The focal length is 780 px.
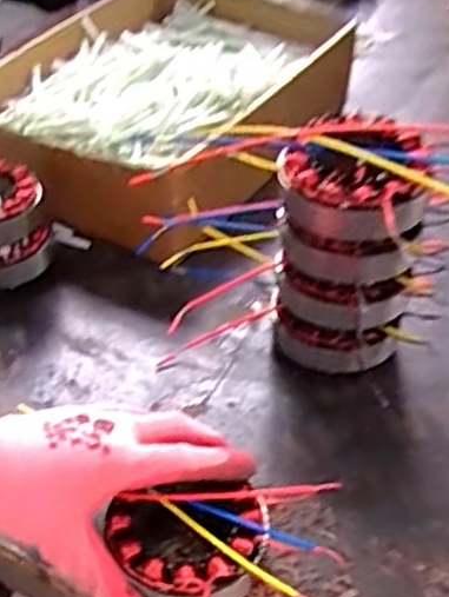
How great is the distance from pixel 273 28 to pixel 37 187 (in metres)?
0.366

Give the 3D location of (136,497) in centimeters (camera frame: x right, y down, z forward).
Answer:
(-4.8, 10.8, 41.6)

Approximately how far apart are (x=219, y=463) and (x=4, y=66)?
45.1 centimetres

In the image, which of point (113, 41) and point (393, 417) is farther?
point (113, 41)

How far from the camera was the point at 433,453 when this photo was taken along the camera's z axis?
49.2cm

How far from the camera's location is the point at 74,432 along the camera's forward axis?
39.4 cm

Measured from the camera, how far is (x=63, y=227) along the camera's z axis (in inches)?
25.76

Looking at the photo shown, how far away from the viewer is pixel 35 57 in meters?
0.742

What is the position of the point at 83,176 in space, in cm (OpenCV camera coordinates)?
(-11.0, -9.5, 60.6)

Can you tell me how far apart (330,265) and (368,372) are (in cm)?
7.8

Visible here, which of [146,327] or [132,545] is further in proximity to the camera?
[146,327]

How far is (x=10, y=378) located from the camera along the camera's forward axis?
1.789 ft

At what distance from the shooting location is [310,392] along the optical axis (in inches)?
20.94

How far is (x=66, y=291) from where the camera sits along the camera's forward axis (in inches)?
24.21

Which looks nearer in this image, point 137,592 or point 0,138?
point 137,592

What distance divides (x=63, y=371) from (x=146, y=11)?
1.509ft

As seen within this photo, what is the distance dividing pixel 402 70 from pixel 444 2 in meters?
0.177

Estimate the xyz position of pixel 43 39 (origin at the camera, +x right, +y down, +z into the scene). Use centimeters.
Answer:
(-17.2, -24.4, 74.1)

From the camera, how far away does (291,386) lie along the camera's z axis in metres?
0.537

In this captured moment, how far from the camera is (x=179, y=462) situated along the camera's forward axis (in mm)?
408

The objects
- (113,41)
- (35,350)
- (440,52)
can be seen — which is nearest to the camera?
(35,350)

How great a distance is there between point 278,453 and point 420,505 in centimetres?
8.8

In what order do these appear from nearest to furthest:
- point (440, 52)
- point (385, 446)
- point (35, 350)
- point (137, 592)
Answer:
point (137, 592)
point (385, 446)
point (35, 350)
point (440, 52)
